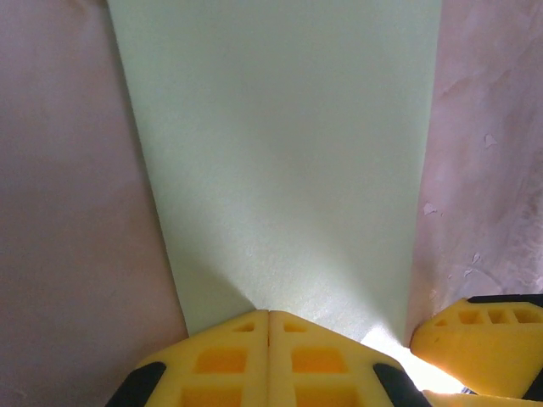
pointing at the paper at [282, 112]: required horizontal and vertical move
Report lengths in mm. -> Right: 3mm, then up: 58mm.
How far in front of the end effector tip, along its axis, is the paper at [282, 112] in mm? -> About 9mm.
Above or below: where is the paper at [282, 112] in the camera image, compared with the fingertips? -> Above.
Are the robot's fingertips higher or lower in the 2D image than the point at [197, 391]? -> Higher.
